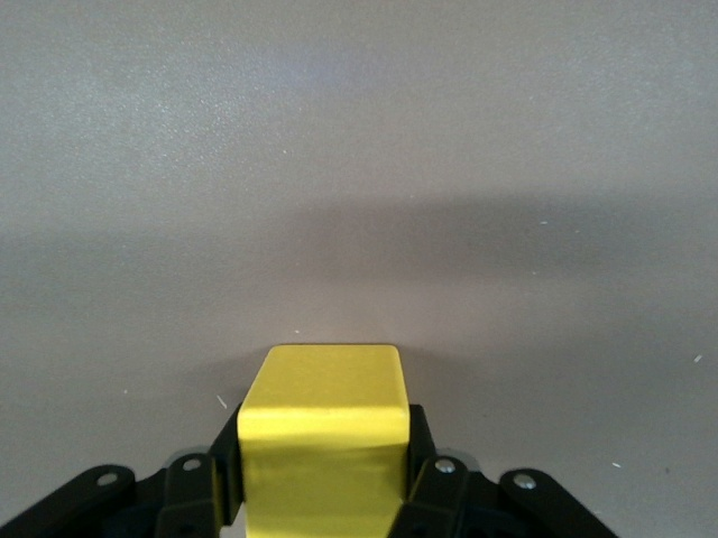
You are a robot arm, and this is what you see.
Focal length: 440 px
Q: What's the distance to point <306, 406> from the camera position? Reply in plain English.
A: Depth: 124 mm.
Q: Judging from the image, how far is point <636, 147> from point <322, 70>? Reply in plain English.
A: Just about 113 mm.
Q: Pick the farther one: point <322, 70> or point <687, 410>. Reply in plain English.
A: Point <687, 410>, it's more distant.
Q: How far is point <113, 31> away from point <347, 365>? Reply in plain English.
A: I get 135 mm.
